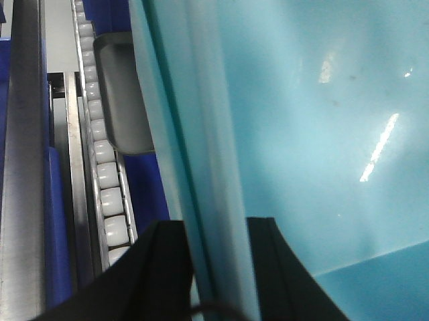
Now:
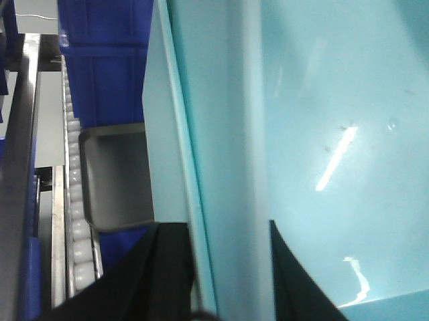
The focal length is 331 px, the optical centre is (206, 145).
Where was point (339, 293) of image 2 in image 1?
[354, 165]
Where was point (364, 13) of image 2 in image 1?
out of view
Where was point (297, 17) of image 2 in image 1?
out of view
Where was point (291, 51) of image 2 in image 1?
out of view
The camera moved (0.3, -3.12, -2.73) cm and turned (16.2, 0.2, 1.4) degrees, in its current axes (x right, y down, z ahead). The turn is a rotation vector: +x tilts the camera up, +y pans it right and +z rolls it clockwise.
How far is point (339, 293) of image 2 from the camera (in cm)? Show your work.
Match in image 1: (354, 165)
Lens distortion: small
Without the rotation = (354, 165) rotated by (-16.2, -0.2, -1.4) degrees = (363, 259)
Parallax in y = 259 − 293 = -34 px
Pixels from centre = 259 − 145 = 114 px
Depth = (focal length × move down − pixels from centre × move ahead) / parallax = (331 × (-3.12) − 114 × (-2.73)) / (-34) = (-1032.72 − (-311.22)) / (-34) = -721.5 / (-34) = 21.2 cm
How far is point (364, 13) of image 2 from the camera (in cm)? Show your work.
Match in image 1: out of view, so can't triangulate
Depth by eye ≈ 23.2 cm
